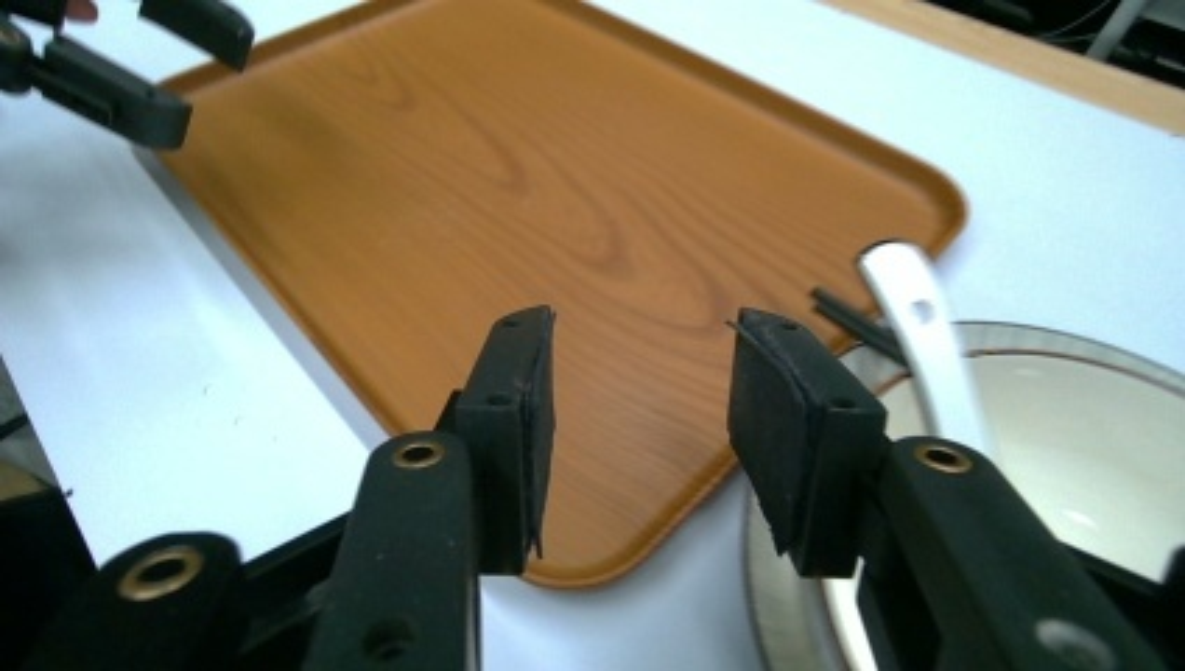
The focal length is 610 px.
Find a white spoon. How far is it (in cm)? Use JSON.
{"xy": [923, 328], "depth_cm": 14.6}
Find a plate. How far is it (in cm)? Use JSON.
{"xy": [1105, 420], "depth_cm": 15.3}
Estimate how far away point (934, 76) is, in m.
0.355
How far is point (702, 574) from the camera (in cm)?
19.1
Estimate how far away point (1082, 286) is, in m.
0.257
